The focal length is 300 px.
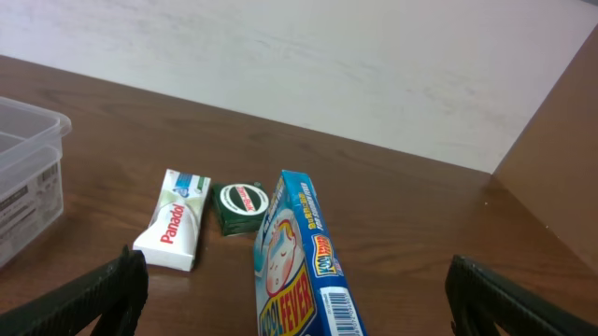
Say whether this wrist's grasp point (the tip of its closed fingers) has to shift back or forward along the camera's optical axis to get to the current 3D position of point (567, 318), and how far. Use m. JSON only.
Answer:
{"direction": "back", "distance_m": 0.032}

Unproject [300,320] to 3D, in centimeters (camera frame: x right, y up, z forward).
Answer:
(0.2, -9.3, 18.3)

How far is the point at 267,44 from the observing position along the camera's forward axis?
54.0 cm

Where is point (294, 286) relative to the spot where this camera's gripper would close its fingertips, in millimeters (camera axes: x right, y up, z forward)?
(-1, -45, 107)

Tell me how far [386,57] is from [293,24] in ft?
0.586

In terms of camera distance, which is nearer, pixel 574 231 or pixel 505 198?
pixel 574 231

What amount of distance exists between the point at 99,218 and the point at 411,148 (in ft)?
1.888

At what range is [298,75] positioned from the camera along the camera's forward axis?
57.0 centimetres

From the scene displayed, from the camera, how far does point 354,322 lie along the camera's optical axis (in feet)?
0.517

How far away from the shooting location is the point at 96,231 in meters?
0.287

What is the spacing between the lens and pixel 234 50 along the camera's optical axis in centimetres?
54.4

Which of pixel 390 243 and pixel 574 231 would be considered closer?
pixel 390 243

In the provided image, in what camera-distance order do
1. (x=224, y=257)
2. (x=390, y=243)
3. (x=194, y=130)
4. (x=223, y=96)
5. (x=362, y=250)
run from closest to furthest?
(x=224, y=257)
(x=362, y=250)
(x=390, y=243)
(x=194, y=130)
(x=223, y=96)

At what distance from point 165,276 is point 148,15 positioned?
448 mm

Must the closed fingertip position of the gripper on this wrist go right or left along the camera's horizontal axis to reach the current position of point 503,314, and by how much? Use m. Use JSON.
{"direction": "right", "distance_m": 0.052}

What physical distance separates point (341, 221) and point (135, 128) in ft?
1.097

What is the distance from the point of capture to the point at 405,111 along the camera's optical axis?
24.04 inches

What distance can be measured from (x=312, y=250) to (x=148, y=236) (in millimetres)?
151

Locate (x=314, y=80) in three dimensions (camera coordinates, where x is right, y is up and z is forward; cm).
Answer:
(3.4, 16.3, 57.5)

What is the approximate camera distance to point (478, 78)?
0.581 metres

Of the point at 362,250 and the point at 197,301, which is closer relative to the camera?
the point at 197,301

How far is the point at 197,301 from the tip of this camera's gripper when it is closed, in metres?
0.199

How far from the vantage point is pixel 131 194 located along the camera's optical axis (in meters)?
0.340

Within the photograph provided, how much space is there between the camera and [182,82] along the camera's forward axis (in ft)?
1.868

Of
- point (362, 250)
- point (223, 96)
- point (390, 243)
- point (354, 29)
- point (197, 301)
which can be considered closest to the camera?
point (197, 301)

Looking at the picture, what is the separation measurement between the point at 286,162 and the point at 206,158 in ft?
0.407

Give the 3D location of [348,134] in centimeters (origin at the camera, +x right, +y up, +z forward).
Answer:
(10.8, 6.6, 63.3)
